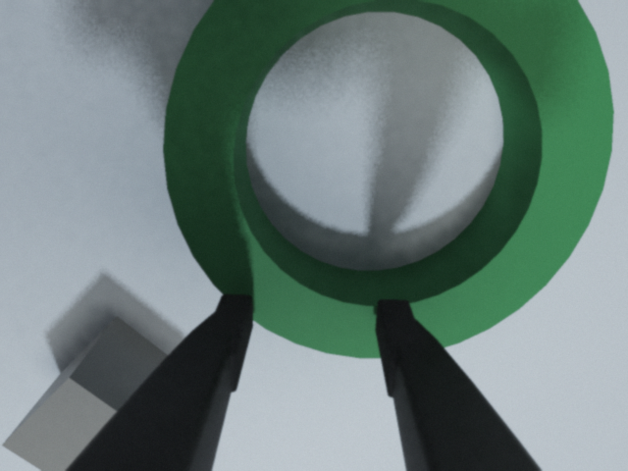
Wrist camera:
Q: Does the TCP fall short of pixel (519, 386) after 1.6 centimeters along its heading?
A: Yes.
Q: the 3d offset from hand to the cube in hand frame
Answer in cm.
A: 6.3 centimeters to the left, then 2.3 centimeters down, then 0.7 centimeters back.
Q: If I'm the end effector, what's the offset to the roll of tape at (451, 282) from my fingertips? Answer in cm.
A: 3.8 centimeters to the right, then 0.5 centimeters up, then 0.8 centimeters forward.
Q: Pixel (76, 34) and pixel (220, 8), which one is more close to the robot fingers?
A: Pixel (220, 8).
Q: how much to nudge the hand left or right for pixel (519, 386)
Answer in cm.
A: 7.3 centimeters to the right.
